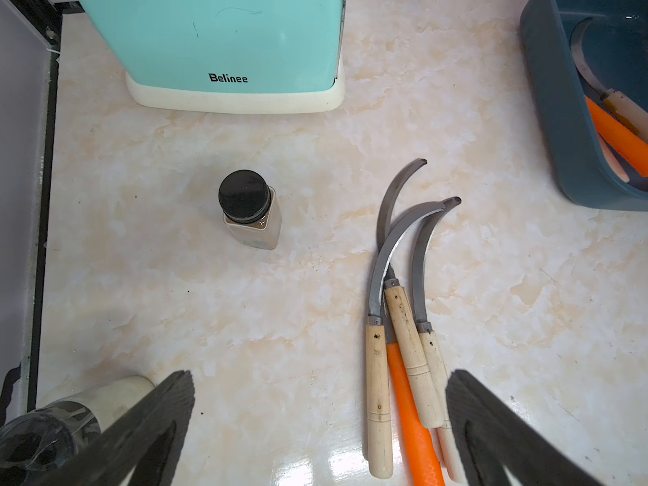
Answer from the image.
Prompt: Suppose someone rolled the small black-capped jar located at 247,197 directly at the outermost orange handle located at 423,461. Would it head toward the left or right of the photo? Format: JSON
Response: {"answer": "right"}

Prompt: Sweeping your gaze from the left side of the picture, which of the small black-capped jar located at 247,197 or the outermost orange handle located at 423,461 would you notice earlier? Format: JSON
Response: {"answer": "the small black-capped jar"}

